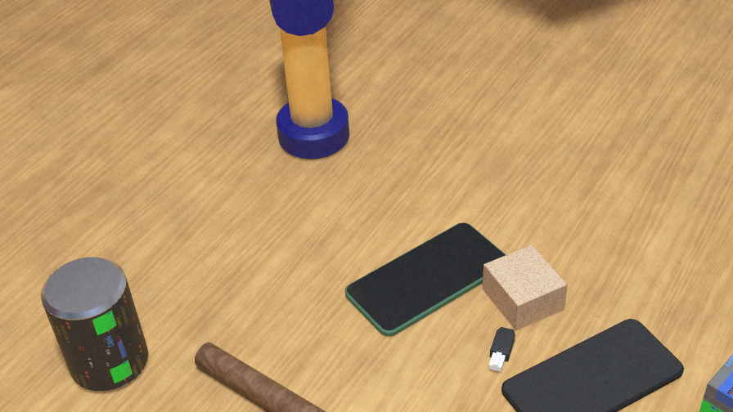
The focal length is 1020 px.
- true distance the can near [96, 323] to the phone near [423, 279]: 12.7 inches
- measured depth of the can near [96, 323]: 34.4 inches
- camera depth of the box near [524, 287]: 37.8 inches
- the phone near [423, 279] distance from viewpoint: 39.8 inches
